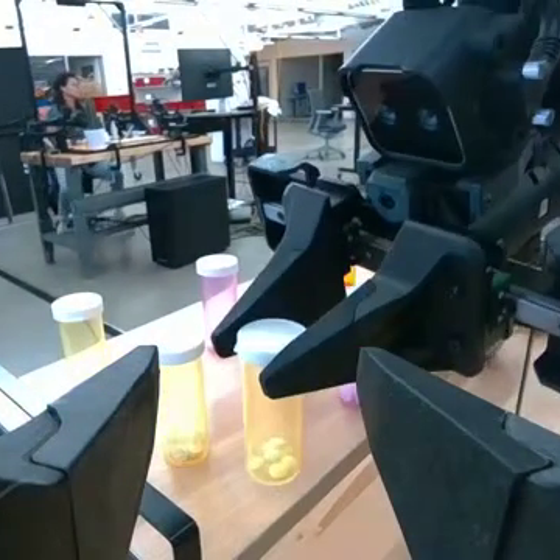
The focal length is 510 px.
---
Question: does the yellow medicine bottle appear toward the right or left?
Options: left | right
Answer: left

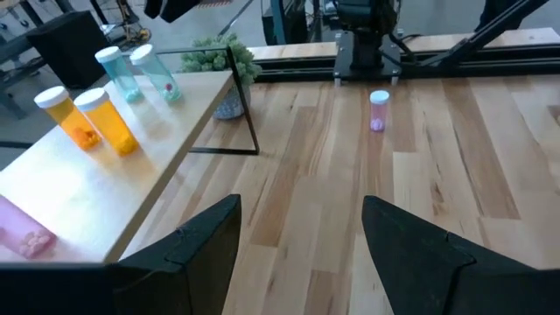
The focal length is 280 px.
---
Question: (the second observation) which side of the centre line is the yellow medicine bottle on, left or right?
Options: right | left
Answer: left

